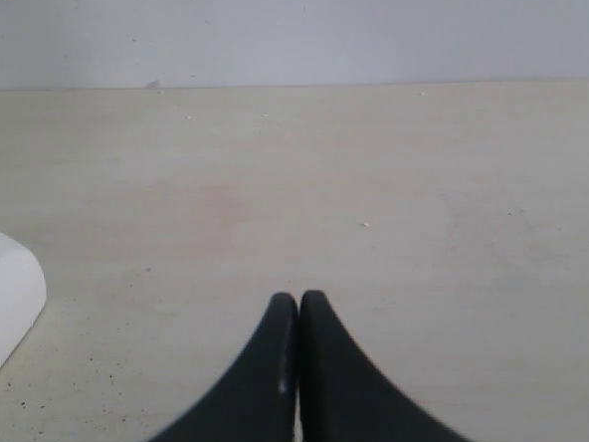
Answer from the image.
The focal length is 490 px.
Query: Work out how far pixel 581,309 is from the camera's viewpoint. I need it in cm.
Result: 35.0
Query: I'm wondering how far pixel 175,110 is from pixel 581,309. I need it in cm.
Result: 49.2
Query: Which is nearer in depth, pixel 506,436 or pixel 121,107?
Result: pixel 506,436
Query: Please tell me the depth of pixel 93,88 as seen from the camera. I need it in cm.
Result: 68.4
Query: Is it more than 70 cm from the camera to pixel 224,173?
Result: no
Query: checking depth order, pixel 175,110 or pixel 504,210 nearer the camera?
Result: pixel 504,210
